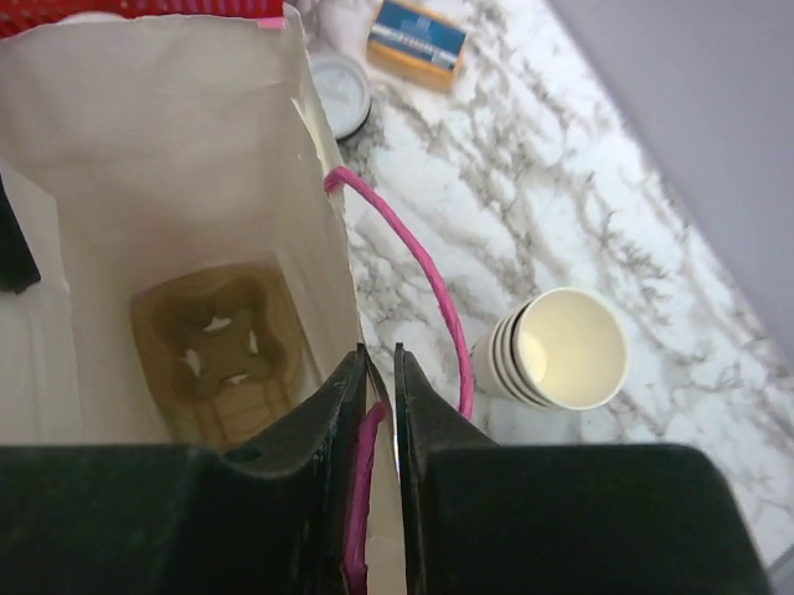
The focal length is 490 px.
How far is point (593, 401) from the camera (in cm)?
34.9
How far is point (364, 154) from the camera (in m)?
0.534
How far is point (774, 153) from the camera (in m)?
0.472
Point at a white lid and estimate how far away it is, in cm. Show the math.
Location: (340, 79)
Opposite edges: (331, 53), (357, 128)
Apparent span = √((357 − 331)² + (128 − 53)²) = 79 px
Real span ≈ 8.6 cm
Distance from the camera = focal length × real span ÷ apparent span = 490 × 8.6 ÷ 79 = 53.3 cm
